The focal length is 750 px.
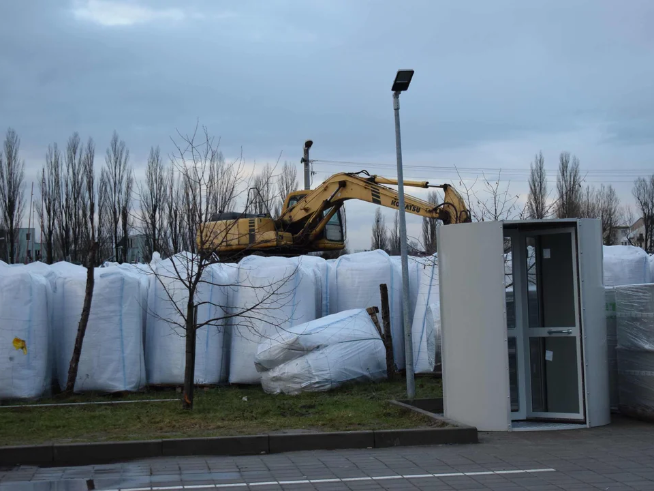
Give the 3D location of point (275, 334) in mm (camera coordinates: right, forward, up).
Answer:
(-979, 14249, -1693)

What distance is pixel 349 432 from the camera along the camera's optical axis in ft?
28.0

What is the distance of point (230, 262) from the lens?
57.0 ft

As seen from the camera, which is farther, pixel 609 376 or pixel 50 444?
pixel 609 376

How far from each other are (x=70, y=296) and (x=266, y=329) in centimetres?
370

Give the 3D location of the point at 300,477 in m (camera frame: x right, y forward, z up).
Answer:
(-0.24, 6.91, -2.13)

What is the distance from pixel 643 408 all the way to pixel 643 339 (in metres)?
0.91

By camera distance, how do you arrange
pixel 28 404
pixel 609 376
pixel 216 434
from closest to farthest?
1. pixel 216 434
2. pixel 609 376
3. pixel 28 404

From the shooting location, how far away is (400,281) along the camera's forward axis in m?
15.6

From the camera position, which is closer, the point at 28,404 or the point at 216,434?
the point at 216,434

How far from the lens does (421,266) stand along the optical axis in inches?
625

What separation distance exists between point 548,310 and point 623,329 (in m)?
1.09

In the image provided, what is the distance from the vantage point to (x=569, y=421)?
953cm

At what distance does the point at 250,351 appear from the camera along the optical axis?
14.2 meters

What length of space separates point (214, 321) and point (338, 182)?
6.14 meters

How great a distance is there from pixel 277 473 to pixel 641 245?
139 feet

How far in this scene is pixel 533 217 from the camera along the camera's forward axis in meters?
24.6

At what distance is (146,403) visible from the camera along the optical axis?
12.2 m

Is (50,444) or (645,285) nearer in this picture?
(50,444)

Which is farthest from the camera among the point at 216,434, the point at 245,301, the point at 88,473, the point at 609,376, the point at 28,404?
the point at 245,301

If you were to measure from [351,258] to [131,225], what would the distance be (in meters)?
5.65

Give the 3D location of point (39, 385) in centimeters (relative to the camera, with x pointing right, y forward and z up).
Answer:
(-492, 1277, -239)

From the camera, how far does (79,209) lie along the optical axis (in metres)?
39.2
